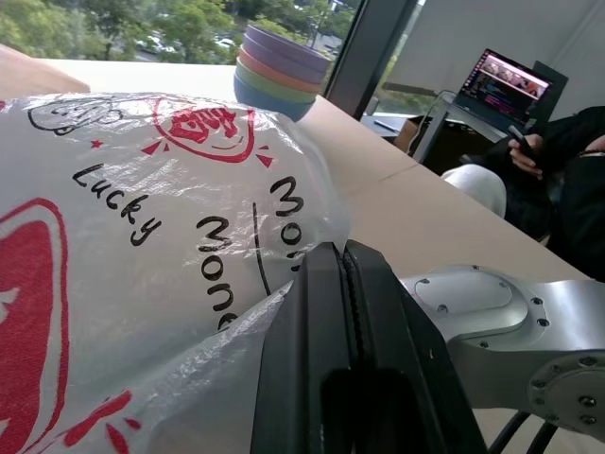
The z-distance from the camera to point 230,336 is 9cm.
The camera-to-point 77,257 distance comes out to 11cm.
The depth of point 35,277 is 11cm.
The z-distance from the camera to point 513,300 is 17cm.
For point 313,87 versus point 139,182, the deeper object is point 313,87.
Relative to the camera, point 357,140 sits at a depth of 67cm.
